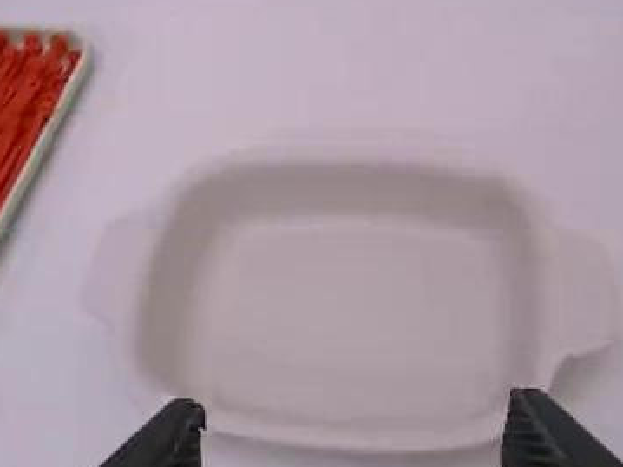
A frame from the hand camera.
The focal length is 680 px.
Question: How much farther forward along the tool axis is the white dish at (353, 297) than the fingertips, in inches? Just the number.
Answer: 8.3

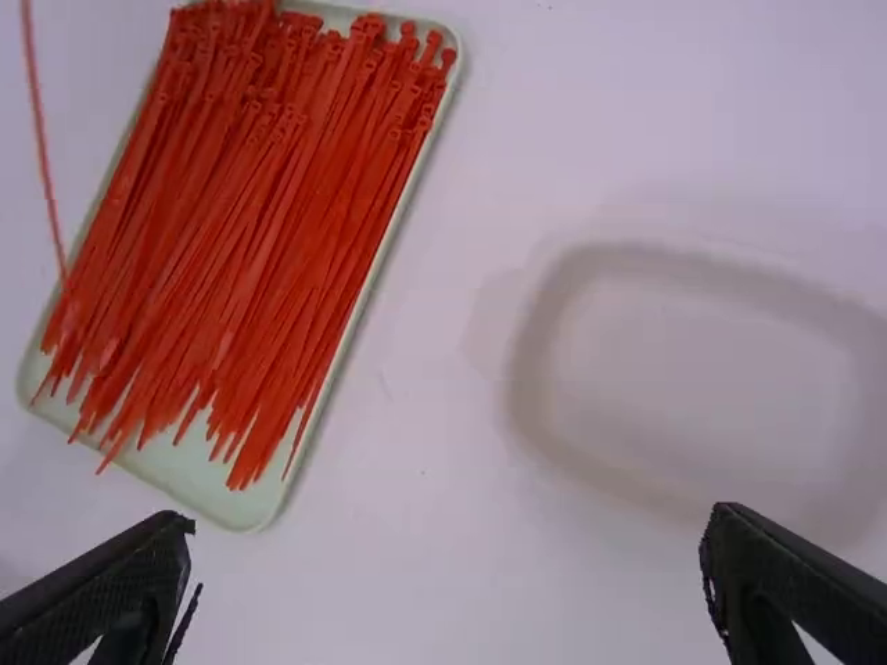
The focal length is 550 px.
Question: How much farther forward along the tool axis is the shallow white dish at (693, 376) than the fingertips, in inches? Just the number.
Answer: 7.5

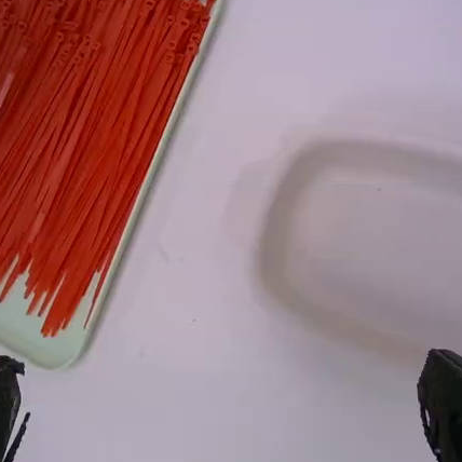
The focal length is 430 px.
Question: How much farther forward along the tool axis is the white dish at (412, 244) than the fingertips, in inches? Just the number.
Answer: 7.5

